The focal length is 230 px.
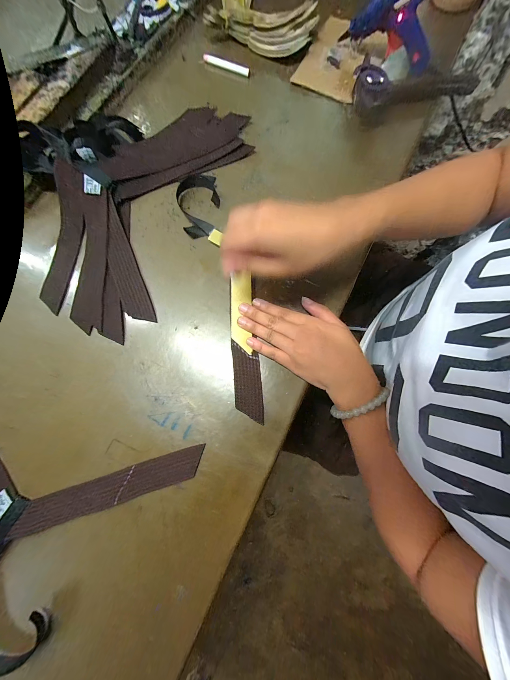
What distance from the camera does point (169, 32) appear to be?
1.321 feet

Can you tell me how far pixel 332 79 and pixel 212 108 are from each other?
7.84 inches

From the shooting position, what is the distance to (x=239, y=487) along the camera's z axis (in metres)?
0.258

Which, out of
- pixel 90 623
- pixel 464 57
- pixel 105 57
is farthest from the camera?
pixel 464 57

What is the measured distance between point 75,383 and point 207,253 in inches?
9.13

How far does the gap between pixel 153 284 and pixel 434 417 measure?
32.8 centimetres

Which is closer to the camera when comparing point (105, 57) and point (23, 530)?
point (23, 530)

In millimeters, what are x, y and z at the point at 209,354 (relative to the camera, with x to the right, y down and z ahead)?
(-56, 18, 293)

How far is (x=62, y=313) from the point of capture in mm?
307

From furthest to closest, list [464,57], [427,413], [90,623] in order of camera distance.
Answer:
[464,57], [90,623], [427,413]

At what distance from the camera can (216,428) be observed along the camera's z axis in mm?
273

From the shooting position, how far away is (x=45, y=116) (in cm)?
33.4

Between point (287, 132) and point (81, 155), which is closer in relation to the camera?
point (81, 155)

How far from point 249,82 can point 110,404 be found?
54.8 centimetres

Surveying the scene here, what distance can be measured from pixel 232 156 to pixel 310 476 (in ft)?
1.890

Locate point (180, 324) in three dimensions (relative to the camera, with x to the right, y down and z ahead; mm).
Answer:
(-96, -20, 302)

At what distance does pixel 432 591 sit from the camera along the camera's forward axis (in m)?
0.208

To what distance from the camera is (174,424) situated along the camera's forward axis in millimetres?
274

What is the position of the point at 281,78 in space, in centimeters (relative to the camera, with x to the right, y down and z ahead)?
(4.5, -43.4, 38.9)

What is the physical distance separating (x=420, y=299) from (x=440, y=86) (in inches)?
15.09

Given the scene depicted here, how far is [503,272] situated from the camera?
168 mm

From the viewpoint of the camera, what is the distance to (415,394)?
197mm
